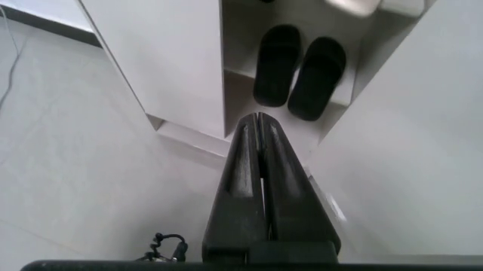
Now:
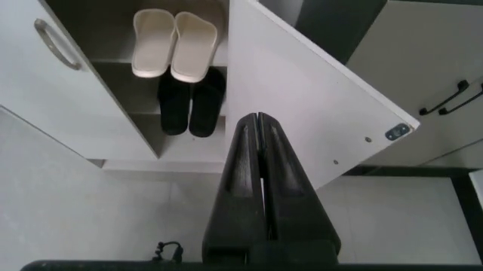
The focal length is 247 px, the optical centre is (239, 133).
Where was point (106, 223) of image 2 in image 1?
[143, 193]
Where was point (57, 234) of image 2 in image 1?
[92, 187]
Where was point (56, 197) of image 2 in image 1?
[104, 148]
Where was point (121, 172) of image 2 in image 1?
[177, 143]
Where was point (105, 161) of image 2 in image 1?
[164, 123]
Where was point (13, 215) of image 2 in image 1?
[60, 153]
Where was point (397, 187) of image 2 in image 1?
out of view
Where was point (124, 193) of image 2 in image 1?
[172, 166]
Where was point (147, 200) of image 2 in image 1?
[194, 183]
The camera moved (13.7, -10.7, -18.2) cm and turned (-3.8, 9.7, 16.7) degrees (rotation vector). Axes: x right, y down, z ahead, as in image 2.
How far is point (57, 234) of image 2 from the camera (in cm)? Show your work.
In image 1: (92, 187)
Lens distortion: small
With the camera's turn undone = (92, 187) rotated by (3.8, -9.7, -16.7) degrees = (56, 226)
Shift in y = 226 - 234 = -8 px, too small to triangulate
Depth ~ 101.2 cm
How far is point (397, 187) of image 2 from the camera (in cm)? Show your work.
In image 1: out of view, so can't triangulate
Depth ~ 111.9 cm
